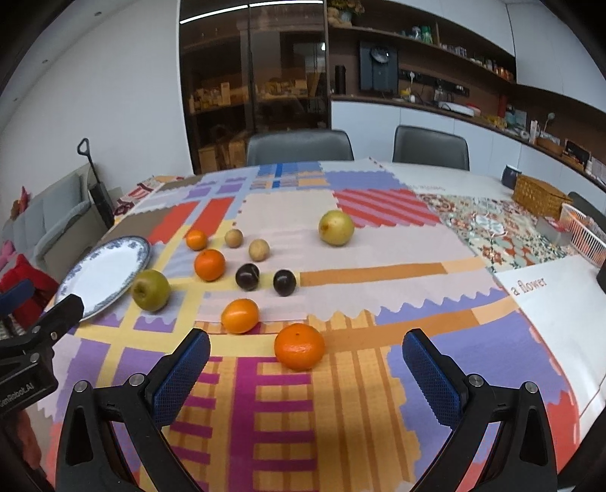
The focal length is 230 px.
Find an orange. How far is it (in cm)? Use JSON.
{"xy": [299, 344], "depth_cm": 16.9}
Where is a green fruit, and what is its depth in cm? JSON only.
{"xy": [150, 291], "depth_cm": 21.0}
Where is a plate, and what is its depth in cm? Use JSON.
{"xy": [108, 270], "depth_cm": 28.7}
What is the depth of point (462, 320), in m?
0.207
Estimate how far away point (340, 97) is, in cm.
97.3
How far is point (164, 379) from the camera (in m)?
0.063
